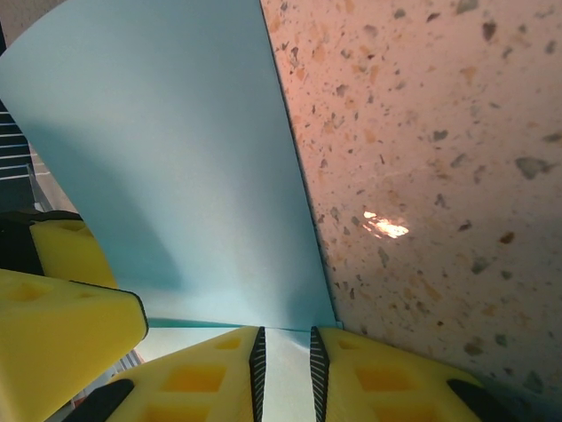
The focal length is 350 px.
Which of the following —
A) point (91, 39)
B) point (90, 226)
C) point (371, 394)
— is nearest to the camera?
point (371, 394)

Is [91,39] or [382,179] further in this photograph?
[91,39]

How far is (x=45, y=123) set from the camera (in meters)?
0.121

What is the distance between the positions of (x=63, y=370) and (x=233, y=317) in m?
0.050

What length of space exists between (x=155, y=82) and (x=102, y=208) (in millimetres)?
55

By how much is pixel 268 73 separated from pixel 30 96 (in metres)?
0.090

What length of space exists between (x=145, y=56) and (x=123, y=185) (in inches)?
1.73

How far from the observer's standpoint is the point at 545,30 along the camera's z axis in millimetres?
46

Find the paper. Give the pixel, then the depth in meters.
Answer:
(176, 175), 0.109 meters

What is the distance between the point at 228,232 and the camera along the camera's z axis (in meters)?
0.105

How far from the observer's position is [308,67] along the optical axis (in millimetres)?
79

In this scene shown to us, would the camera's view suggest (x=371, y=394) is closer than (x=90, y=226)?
Yes

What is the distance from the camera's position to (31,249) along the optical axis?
5.53 inches

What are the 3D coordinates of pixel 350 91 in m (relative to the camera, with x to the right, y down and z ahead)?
(0.014, -0.025, 0.072)

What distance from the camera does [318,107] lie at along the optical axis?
0.080m

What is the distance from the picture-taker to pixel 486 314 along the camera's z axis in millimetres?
60

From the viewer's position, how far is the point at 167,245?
124mm

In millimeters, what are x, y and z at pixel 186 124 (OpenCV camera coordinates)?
(-27, -25, 101)
